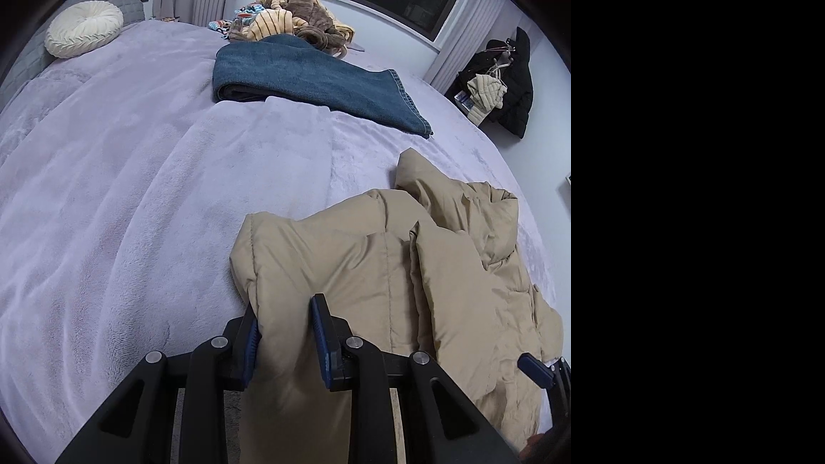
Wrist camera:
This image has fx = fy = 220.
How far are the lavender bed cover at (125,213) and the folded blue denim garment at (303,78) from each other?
332 millimeters.

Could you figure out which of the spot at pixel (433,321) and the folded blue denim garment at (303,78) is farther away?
The folded blue denim garment at (303,78).

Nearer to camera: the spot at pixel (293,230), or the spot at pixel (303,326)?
The spot at pixel (303,326).

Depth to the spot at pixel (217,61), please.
274 millimeters.

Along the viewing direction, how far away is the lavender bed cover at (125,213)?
134 millimeters.

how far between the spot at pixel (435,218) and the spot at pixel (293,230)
163 millimeters.

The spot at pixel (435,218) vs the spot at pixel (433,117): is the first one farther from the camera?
No.

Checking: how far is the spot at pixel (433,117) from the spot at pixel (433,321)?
683 millimeters.

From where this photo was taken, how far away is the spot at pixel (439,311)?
109 millimeters.

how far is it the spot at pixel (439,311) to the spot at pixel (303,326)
86 millimeters.

